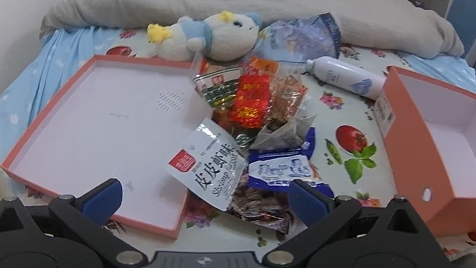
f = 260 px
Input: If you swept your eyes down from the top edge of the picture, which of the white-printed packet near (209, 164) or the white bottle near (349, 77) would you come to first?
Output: the white bottle
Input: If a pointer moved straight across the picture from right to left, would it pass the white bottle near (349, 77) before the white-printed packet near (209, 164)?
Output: yes
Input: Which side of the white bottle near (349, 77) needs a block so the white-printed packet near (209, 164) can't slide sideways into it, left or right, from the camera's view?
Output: left
